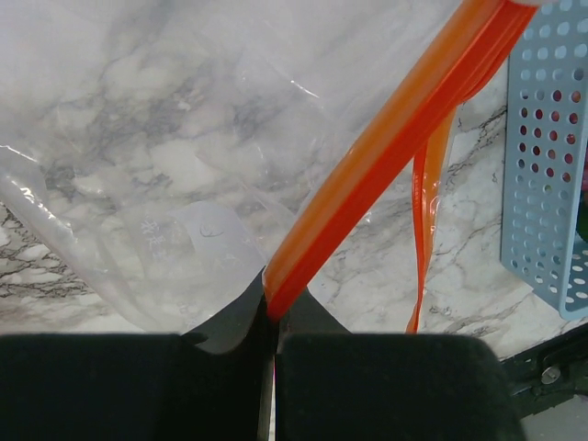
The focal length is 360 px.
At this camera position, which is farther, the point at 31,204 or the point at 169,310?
the point at 169,310

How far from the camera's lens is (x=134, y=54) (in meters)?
0.240

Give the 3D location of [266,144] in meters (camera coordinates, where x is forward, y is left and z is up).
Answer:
(0.282, 0.024, 0.063)

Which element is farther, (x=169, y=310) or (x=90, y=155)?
(x=169, y=310)

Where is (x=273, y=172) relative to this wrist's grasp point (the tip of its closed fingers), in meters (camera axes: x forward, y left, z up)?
(0.142, 0.012, 0.061)

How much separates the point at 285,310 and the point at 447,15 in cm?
28.7

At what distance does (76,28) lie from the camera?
0.747 feet

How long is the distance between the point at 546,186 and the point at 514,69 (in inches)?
3.95

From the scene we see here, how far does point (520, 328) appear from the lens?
1.416 ft

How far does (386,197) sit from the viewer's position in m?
0.323

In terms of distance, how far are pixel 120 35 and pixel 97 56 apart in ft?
0.068

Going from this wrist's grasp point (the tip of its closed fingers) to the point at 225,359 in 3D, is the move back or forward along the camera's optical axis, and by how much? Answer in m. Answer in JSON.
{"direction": "back", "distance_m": 0.106}

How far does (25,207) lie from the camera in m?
0.259

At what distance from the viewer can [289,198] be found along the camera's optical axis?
0.995 feet

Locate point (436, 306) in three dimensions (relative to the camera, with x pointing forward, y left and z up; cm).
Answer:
(38.7, -15.0, -8.7)

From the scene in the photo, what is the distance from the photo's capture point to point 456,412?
0.096ft

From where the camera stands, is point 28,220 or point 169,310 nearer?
point 28,220

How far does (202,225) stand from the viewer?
0.967ft

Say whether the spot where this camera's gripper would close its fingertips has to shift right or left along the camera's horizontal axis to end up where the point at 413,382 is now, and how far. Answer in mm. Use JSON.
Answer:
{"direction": "right", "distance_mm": 17}

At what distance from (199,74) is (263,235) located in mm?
134

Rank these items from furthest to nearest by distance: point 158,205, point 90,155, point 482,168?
point 482,168, point 158,205, point 90,155

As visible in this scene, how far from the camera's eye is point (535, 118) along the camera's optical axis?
0.286 metres

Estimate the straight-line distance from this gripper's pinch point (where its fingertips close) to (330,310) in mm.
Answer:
221

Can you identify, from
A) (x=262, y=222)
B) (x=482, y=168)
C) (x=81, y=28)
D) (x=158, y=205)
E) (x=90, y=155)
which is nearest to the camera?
(x=81, y=28)

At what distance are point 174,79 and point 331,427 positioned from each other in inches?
10.52

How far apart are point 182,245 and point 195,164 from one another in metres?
0.069

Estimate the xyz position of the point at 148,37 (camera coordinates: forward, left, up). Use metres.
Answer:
(0.238, 0.100, 0.126)
